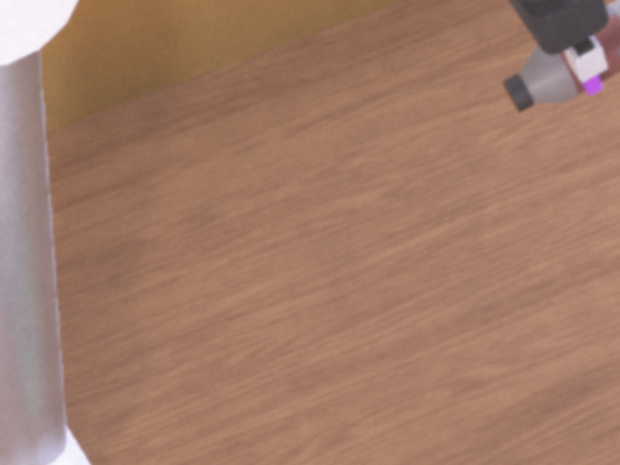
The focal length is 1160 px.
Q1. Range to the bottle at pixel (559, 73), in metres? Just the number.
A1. 0.956

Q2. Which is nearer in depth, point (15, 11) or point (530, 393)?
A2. point (15, 11)

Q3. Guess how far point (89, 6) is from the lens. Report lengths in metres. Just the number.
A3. 1.219

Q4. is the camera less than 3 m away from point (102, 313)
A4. yes

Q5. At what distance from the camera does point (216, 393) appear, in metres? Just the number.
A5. 1.114

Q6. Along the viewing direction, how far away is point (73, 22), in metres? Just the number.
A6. 1.224

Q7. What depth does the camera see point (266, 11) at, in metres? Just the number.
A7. 1.353

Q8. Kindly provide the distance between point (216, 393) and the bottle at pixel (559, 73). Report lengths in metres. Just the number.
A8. 0.429

